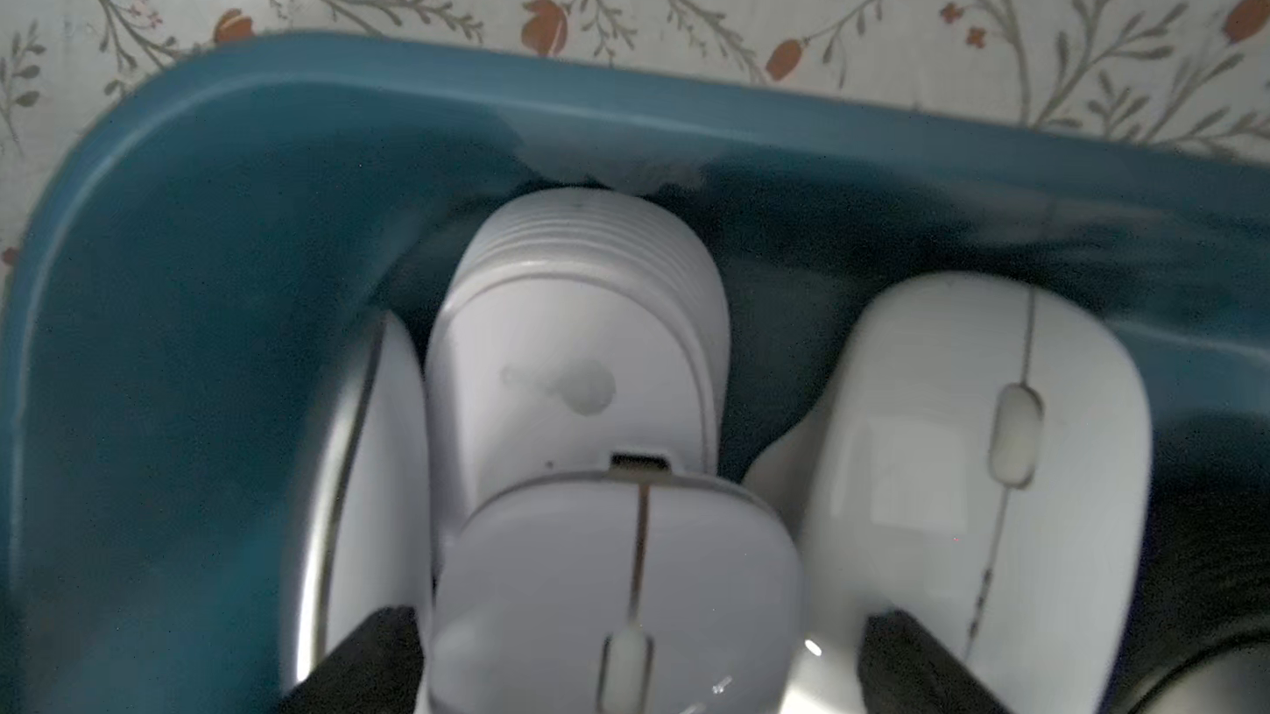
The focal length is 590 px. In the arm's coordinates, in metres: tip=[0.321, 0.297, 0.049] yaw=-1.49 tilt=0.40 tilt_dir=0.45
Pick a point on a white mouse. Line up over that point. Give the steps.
White mouse: pixel (615, 664)
Spot straight below the gripper: (649, 641)
Error right in the picture ≈ -0.003 m
Error up in the picture ≈ 0.005 m (as if seen from straight overhead; perspective puts the point's pixel below the landing spot)
Picture right, in the arm's axes = (cos(yaw), sin(yaw)) = (cos(-1.49), sin(-1.49)) = (0.081, -0.997)
Picture up, in the arm's axes = (-sin(yaw), cos(yaw)) = (0.997, 0.081)
Move = error right × picture right + error up × picture up = -0.003 × (0.081, -0.997) + 0.005 × (0.997, 0.081) = (0.005, 0.003) m
Goal = tip + move = (0.321, 0.297) + (0.005, 0.003) = (0.326, 0.300) m
Distance to move = √(0.005² + 0.003²) = 0.006 m
Lined up before the move (within 0.02 m)? 0.006 < 0.02, so yes
